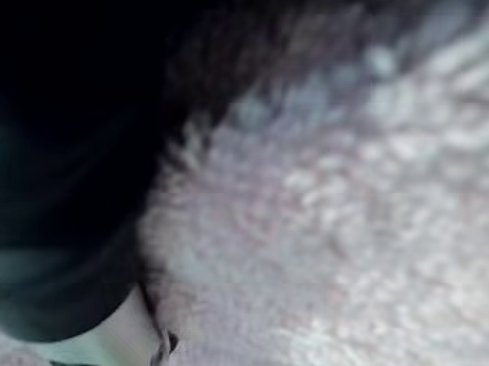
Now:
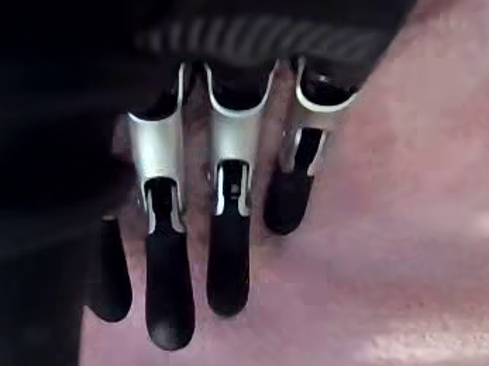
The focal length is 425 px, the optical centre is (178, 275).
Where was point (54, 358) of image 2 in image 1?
on the gripper
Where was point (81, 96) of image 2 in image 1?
on the gripper
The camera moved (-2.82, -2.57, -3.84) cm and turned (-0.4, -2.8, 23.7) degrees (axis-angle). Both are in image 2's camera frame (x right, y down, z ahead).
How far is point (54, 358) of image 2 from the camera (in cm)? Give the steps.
In image 1: it moves with the camera, so can't triangulate
Depth by eye ≈ 6.9 cm
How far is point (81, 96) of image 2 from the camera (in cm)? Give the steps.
In image 1: it moves with the camera, so can't triangulate
Depth by eye ≈ 5.8 cm
